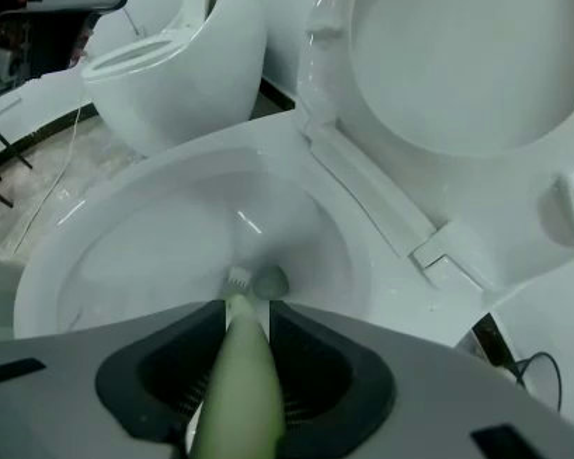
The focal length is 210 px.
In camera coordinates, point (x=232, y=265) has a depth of 36.9 cm.
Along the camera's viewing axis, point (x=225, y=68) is 51.1 cm out.
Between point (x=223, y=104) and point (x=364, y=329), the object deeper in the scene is point (x=223, y=104).
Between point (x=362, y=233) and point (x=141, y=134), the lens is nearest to point (x=362, y=233).
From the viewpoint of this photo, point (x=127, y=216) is 23.4 cm away.
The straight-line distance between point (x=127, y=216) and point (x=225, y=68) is 55.3 cm.
